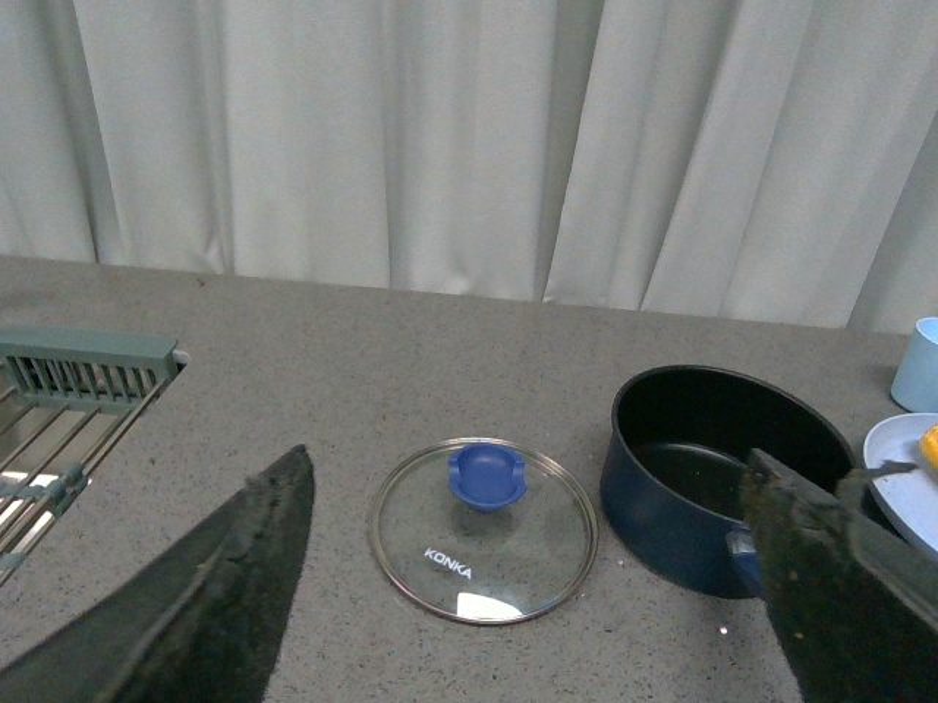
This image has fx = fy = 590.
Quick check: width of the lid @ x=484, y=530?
Close to 0.166 metres.

